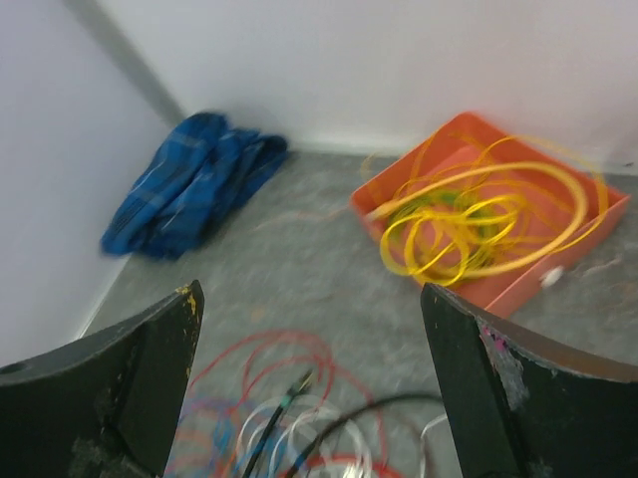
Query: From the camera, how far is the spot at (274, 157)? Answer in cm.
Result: 58.8
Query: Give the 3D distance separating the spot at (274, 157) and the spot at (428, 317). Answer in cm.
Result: 48.3
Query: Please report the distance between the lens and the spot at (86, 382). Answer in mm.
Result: 74
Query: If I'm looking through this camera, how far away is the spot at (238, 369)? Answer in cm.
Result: 44.9
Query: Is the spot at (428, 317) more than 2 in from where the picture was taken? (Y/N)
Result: Y
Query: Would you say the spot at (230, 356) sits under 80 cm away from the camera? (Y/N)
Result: Y
